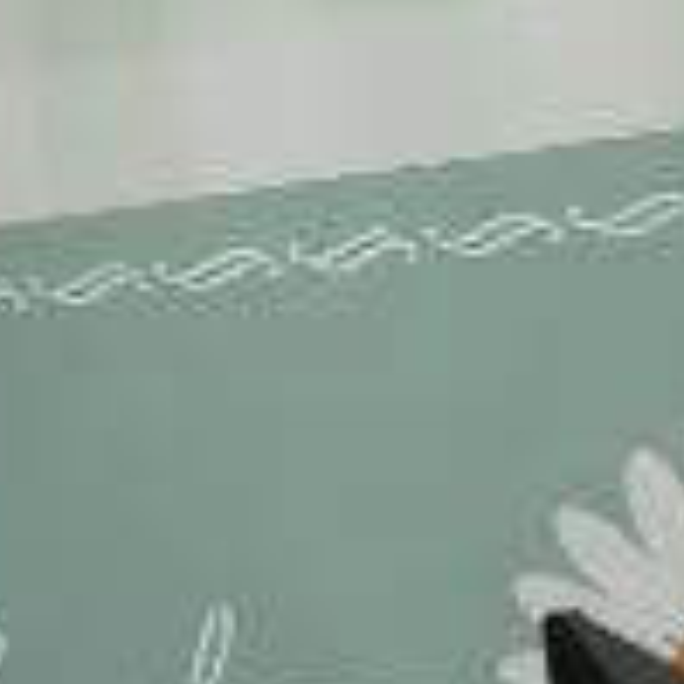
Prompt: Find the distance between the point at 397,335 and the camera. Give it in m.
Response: 0.402 m

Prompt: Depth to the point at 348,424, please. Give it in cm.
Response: 40.5 cm

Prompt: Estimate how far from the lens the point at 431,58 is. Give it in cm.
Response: 39.7 cm

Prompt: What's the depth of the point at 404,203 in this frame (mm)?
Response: 399 mm

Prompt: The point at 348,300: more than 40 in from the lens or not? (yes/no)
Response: no

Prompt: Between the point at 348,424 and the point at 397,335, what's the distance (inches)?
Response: 1.0 in

